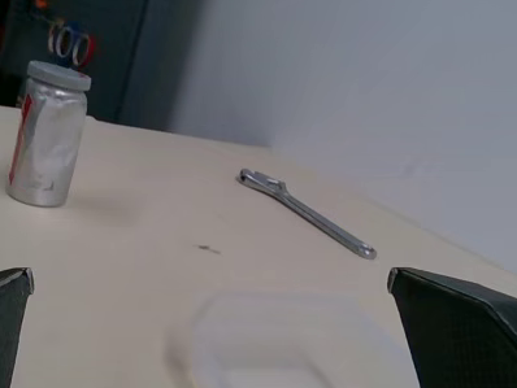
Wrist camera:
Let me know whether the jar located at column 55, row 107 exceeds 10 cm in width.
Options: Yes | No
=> No
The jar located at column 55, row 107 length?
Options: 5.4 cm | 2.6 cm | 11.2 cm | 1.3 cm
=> 11.2 cm
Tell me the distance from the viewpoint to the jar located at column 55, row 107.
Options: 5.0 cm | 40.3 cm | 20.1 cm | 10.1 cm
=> 40.3 cm
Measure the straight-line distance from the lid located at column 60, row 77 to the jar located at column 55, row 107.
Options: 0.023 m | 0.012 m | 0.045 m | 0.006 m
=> 0.023 m
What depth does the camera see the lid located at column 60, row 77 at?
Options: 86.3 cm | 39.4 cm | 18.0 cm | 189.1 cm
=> 39.4 cm
